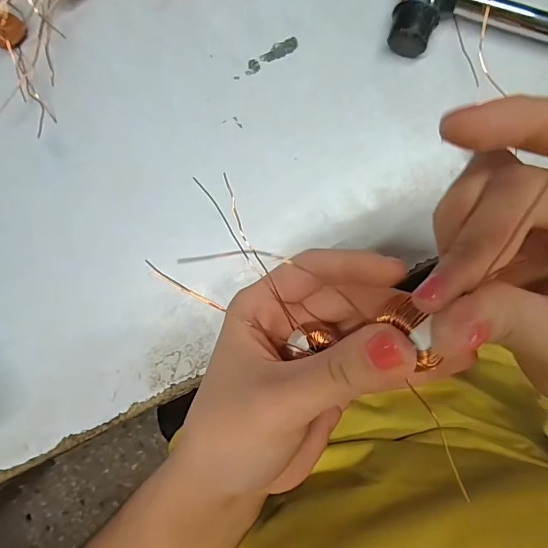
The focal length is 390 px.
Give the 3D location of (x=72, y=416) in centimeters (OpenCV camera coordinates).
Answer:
(-11.6, 8.2, 24.1)

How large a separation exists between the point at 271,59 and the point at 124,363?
196 millimetres

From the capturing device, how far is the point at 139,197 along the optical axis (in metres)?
0.231

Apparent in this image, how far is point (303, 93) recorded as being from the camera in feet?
0.717

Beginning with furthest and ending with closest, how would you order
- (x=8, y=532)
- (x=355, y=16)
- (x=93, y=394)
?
(x=8, y=532) → (x=93, y=394) → (x=355, y=16)

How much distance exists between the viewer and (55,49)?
0.231 meters

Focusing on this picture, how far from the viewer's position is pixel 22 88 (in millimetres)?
228

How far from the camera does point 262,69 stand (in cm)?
22.0

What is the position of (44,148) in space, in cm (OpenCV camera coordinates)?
(-13.5, -7.6, 23.7)

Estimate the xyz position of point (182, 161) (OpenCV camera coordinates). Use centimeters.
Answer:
(-5.3, -6.6, 22.7)

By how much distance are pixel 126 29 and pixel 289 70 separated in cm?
10.1

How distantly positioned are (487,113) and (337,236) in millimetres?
123

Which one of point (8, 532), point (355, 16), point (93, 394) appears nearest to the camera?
point (355, 16)

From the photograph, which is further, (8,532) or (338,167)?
(8,532)

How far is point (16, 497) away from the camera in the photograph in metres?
0.991

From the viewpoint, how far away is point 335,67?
217mm

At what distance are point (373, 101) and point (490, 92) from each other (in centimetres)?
6.1

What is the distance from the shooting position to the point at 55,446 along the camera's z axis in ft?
0.792

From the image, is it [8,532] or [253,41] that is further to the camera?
[8,532]

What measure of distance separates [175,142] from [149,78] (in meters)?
0.042

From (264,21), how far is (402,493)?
10.91 inches

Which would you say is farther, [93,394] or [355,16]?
[93,394]

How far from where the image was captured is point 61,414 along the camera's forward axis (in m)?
0.243
